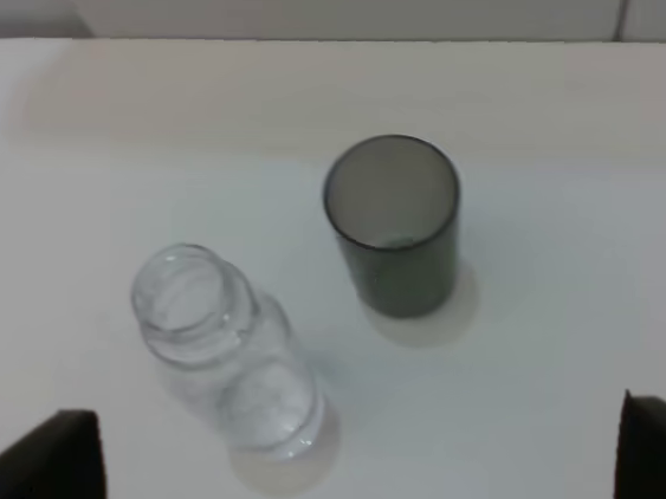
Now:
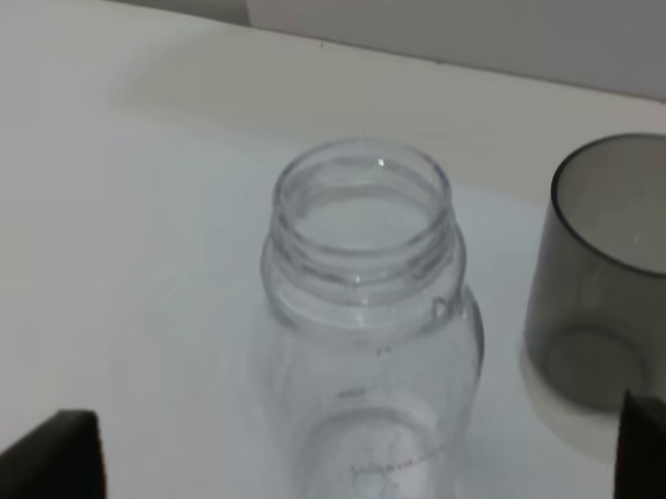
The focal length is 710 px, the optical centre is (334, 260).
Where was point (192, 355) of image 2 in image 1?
[103, 344]
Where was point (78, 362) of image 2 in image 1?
[24, 372]
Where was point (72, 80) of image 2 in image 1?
out of view
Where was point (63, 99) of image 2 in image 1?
out of view
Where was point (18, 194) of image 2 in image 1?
out of view
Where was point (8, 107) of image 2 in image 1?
out of view
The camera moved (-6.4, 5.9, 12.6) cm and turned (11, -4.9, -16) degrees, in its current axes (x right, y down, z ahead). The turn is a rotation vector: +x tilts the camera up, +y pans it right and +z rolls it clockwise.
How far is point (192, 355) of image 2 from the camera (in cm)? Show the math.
Match in image 1: (103, 344)
Lens distortion: small
With the camera's turn undone = (103, 344) rotated by (-11, 4.9, 16) degrees = (128, 421)
Shift in y = 421 - 355 = 66 px
Pixels from centre = 421 - 260 = 161 px
Depth = (focal length * move down - pixels from centre * move ahead) / shift = (710 * 5.9 - 161 * 12.6) / 66 = (4189 - 2028.6) / 66 = 2160.4 / 66 = 32.7 cm
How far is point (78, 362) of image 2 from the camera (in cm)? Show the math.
Match in image 1: (24, 372)
Lens distortion: small
With the camera's turn undone = (24, 372) rotated by (-11, 4.9, 16) degrees = (46, 426)
Shift in y = 426 - 362 = 64 px
Pixels from centre = 426 - 260 = 166 px
Depth = (focal length * move down - pixels from centre * move ahead) / shift = (710 * 5.9 - 166 * 12.6) / 64 = (4189 - 2091.6) / 64 = 2097.4 / 64 = 32.8 cm
